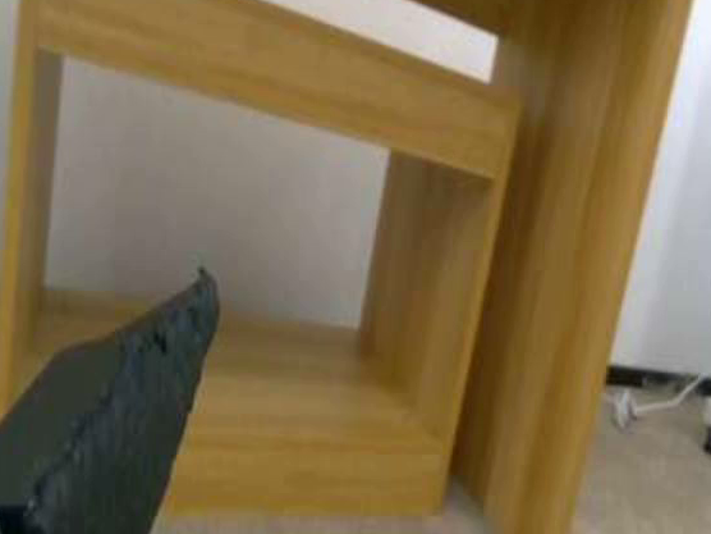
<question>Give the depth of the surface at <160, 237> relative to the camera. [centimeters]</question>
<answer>about 118.9 cm</answer>
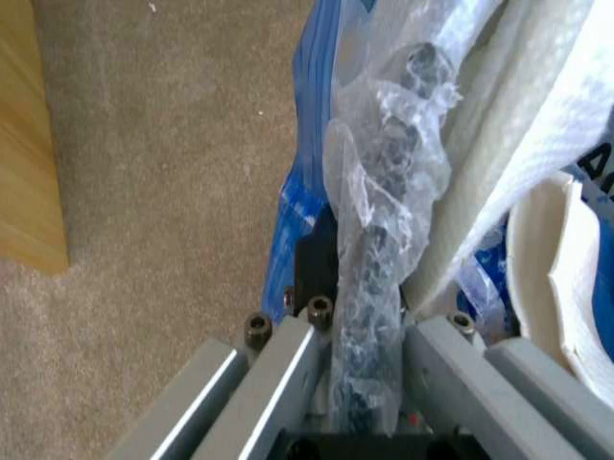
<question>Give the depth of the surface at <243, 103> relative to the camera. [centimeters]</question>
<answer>about 51.7 cm</answer>
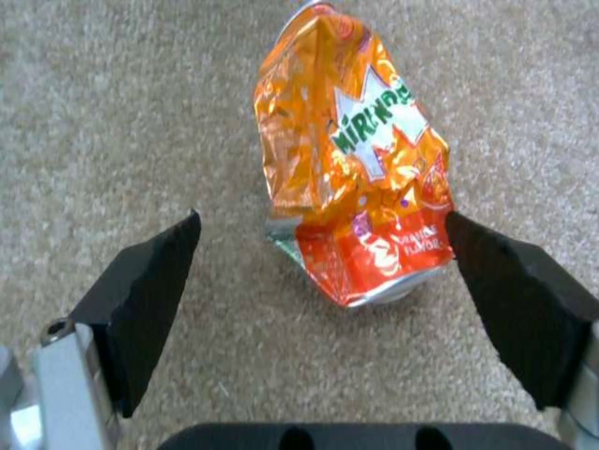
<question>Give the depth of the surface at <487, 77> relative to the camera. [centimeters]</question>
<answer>about 20.3 cm</answer>
